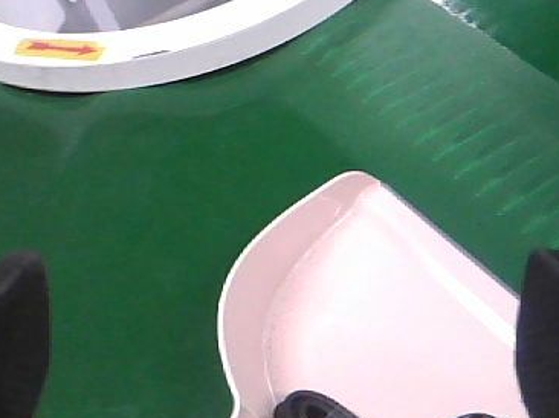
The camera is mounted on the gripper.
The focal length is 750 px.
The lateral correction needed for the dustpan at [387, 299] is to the right.
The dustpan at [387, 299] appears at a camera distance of 18 inches.
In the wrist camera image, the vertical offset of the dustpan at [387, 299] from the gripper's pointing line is 8 inches down.
